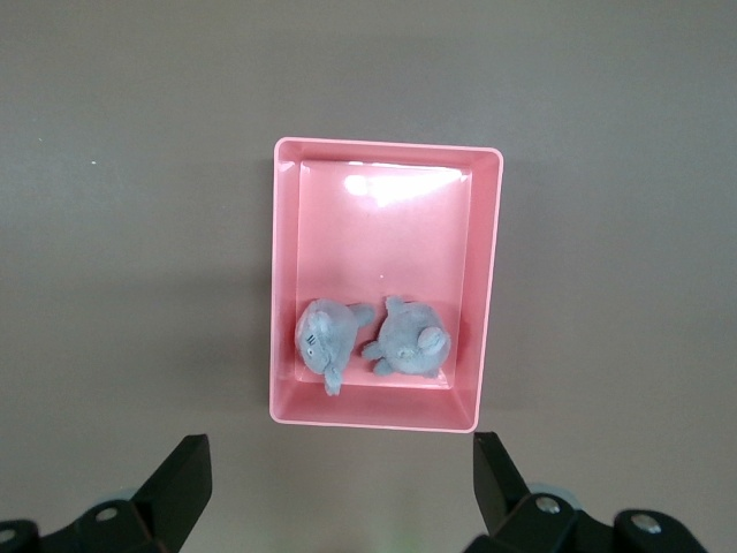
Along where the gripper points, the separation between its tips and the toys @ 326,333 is 35.9 cm.
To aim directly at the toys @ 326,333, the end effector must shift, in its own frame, down.
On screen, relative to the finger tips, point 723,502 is lower.
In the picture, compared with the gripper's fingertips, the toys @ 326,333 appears higher.
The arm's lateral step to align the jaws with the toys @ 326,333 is 3.9 cm to the left.
